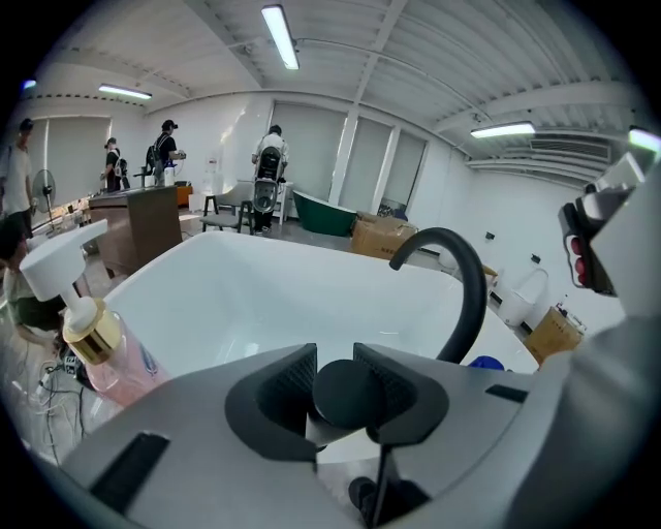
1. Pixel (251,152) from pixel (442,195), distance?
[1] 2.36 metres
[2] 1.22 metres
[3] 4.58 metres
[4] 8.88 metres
3
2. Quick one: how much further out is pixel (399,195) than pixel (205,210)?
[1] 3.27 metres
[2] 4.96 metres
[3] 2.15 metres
3
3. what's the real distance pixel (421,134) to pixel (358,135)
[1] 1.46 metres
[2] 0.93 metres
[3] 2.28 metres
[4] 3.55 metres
1
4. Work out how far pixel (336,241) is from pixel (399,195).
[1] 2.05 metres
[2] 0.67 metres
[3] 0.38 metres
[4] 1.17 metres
1
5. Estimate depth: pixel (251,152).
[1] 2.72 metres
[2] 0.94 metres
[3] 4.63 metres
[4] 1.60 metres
1
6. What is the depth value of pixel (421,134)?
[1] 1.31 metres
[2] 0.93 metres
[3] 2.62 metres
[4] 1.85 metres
3
